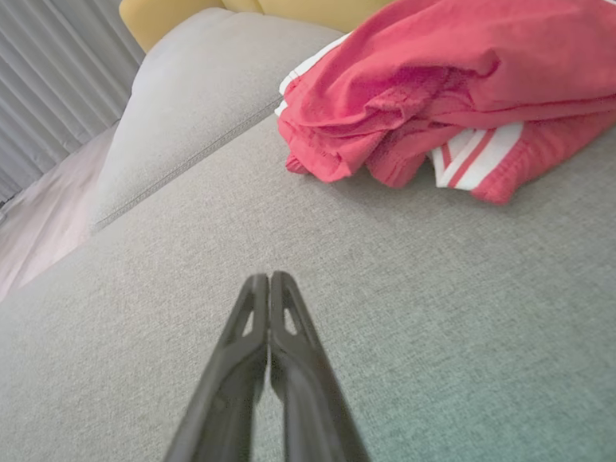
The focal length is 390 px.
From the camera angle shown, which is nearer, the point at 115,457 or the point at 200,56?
the point at 115,457

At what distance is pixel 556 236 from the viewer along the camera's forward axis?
166 millimetres

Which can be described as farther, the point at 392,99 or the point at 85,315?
the point at 85,315

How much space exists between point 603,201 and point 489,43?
7.8 cm

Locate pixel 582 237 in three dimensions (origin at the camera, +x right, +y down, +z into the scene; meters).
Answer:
(0.105, 0.003, 0.161)

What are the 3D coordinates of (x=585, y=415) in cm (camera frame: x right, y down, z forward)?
(8.4, 5.6, 12.3)

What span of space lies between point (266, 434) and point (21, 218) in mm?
3131

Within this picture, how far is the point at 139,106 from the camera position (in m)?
0.99

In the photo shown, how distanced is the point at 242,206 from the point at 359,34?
132 millimetres

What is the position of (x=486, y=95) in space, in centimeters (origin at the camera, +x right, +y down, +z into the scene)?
(7.5, -5.7, 17.7)

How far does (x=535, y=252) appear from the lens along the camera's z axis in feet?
0.54

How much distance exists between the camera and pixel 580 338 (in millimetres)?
137

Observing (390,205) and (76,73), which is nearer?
(390,205)

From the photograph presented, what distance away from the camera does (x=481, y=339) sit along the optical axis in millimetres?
149

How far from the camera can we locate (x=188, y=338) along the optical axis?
20.9 cm

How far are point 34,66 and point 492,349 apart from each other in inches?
153.67

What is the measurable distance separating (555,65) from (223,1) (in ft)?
8.12

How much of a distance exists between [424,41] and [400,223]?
0.08m

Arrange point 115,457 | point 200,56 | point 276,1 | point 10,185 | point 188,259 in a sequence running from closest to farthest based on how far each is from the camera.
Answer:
point 115,457 → point 188,259 → point 200,56 → point 276,1 → point 10,185

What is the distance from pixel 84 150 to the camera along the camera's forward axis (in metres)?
3.15

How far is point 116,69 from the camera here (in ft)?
10.48

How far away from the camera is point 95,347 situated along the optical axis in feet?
0.78

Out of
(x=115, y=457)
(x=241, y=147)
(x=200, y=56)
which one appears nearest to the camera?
(x=115, y=457)
